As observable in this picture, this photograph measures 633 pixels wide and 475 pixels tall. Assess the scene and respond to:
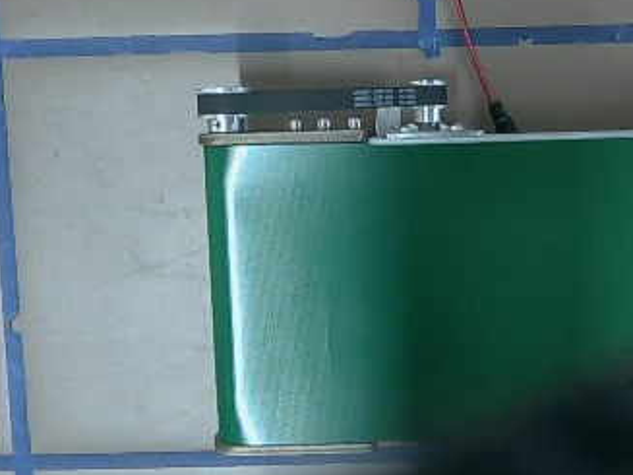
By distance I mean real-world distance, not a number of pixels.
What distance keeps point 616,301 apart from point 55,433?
0.327 meters

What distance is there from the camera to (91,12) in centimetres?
49.2

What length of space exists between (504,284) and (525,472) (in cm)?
24.2

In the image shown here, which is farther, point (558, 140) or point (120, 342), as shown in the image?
point (120, 342)

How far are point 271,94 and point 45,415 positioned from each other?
24.4 cm

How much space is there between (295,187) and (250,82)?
9.2 centimetres

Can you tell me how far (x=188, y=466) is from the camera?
539 millimetres

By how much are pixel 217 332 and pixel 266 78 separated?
0.143m

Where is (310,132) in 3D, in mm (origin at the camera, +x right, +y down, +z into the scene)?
(-3, -50, 425)

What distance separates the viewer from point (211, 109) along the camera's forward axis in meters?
0.426

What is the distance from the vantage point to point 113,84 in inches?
19.63

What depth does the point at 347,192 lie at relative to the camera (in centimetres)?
43.0

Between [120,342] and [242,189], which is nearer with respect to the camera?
[242,189]

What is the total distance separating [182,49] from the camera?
19.39 inches

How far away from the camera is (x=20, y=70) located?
1.644ft

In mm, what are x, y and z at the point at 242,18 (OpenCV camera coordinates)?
(-40, -119, 487)

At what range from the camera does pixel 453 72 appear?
1.597 ft

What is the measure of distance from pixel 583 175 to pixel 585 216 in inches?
0.78

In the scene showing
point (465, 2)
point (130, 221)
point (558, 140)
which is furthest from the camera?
point (130, 221)

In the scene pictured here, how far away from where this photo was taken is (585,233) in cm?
42.8

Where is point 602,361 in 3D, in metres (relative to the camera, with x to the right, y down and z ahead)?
(0.141, 0.061, 0.438)

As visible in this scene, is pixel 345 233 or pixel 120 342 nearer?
pixel 345 233

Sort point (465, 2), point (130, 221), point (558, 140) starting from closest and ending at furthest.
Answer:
1. point (558, 140)
2. point (465, 2)
3. point (130, 221)
